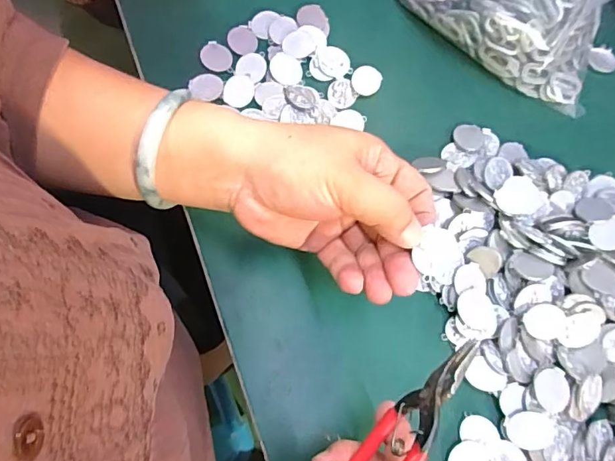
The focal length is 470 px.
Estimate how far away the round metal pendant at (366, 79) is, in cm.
35.4
